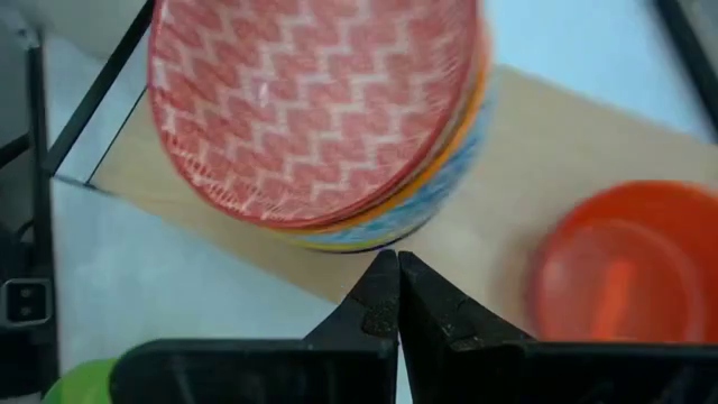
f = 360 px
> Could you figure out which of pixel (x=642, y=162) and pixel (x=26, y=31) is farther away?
pixel (x=26, y=31)
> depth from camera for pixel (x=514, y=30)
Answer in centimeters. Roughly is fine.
42 cm
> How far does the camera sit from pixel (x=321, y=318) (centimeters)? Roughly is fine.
37 cm
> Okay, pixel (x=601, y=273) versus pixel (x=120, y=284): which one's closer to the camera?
pixel (x=601, y=273)
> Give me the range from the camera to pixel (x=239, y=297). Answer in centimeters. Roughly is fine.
37 cm
